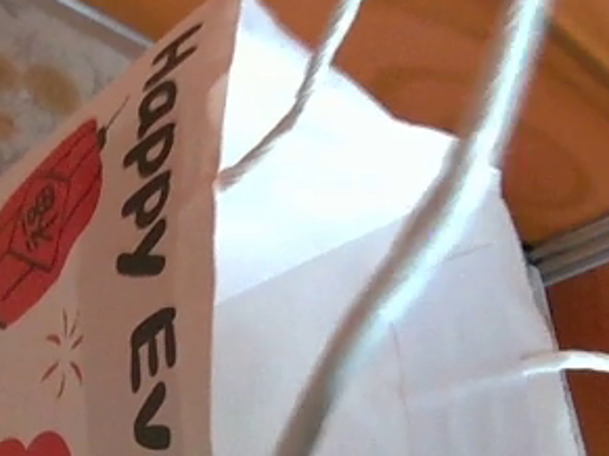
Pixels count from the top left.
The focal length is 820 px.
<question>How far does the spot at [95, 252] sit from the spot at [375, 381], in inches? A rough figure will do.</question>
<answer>5</answer>
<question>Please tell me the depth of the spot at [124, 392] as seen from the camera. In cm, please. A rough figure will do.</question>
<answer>15</answer>
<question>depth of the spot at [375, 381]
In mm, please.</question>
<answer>269</answer>
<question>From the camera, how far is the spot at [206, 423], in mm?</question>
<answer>133</answer>
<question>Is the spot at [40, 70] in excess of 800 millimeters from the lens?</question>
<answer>no</answer>
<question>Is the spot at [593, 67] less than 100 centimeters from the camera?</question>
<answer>yes</answer>
